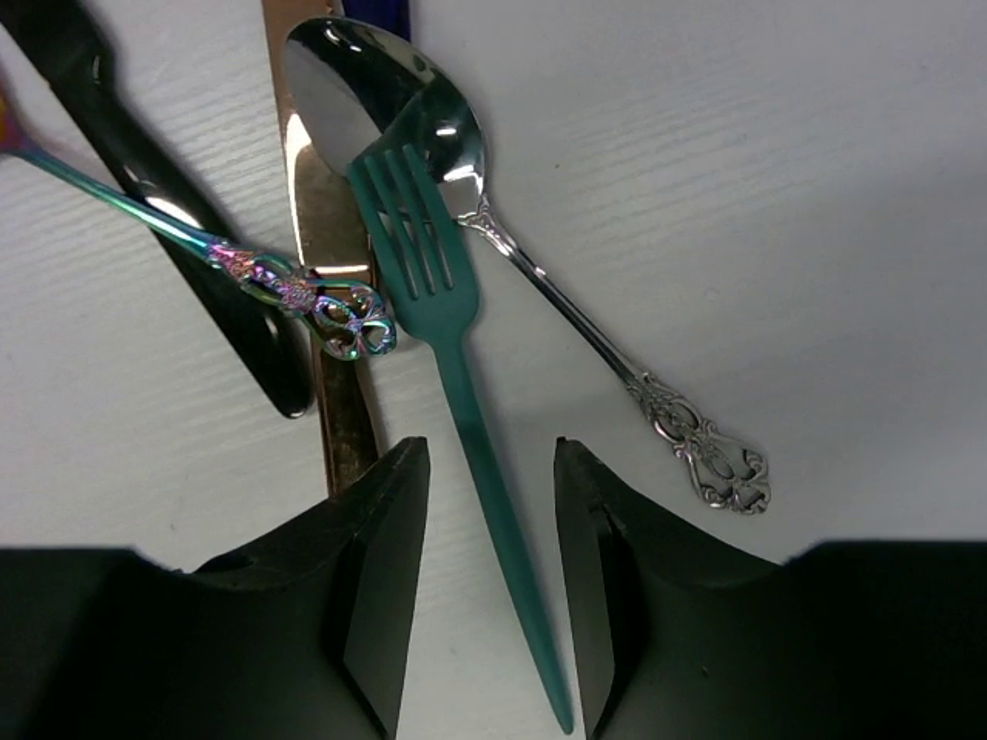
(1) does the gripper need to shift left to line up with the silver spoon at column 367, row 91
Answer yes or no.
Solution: Yes.
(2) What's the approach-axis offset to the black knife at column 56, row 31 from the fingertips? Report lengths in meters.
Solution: About 0.070 m.
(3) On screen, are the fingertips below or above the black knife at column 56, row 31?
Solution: Below.
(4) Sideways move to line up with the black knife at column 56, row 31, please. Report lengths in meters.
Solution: Left 0.103 m.
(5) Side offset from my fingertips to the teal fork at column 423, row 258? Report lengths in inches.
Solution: Left 0.6 in.
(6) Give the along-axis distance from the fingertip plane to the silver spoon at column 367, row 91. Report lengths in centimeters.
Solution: About 4.4 cm.
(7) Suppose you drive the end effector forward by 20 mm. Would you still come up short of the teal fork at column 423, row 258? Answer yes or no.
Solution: Yes.
